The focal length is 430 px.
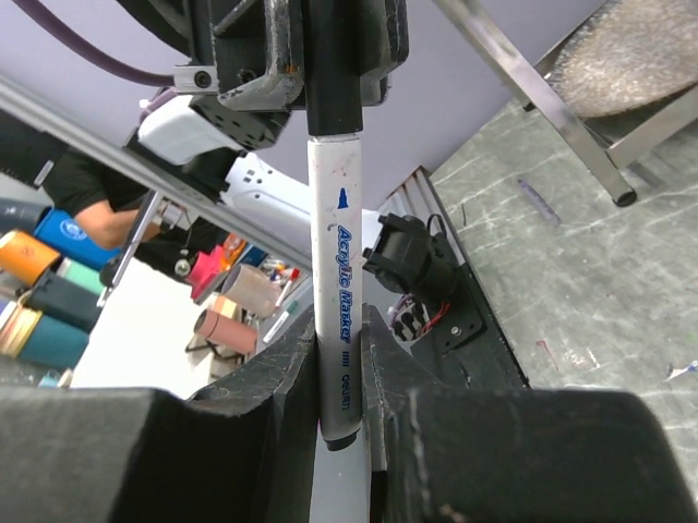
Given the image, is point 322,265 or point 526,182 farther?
point 526,182

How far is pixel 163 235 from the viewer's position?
1004mm

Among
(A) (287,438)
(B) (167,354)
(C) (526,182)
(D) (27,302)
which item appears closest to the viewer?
(A) (287,438)

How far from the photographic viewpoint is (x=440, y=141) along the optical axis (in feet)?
2.585

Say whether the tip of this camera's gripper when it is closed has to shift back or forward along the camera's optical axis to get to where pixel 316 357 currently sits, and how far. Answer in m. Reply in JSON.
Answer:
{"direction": "back", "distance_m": 0.038}

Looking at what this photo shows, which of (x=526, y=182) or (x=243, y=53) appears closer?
(x=243, y=53)

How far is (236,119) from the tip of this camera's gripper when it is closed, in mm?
180

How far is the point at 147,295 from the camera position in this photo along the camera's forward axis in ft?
9.081

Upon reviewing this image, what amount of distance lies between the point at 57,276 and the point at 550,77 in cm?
283.0

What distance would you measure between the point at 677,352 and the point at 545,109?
0.808 feet

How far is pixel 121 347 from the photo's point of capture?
254.1 cm

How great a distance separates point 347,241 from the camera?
10.2 cm

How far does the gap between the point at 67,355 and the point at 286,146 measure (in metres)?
2.260

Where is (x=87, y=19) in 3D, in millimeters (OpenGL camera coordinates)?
(-392, 349, -617)

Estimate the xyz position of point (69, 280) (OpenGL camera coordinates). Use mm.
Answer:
(-1714, -130, -2526)

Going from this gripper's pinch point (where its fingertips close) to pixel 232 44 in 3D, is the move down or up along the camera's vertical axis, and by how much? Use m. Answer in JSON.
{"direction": "up", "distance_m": 0.088}

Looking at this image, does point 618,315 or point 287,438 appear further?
point 618,315

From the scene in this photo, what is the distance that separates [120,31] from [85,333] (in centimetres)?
228.2

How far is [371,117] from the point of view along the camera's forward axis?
2.452 feet

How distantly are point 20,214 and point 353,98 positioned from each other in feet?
10.924

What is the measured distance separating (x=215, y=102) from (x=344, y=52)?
0.217 m

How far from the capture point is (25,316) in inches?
88.15

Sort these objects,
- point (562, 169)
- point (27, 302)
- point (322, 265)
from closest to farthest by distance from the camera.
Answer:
point (322, 265)
point (562, 169)
point (27, 302)

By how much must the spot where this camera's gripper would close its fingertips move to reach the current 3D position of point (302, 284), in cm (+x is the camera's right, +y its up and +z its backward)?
(-11.7, -4.0, -81.8)

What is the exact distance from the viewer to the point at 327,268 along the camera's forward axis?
105 millimetres

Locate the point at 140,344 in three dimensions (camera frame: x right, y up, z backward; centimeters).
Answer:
(-132.7, -52.7, -260.3)

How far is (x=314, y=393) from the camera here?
110 mm
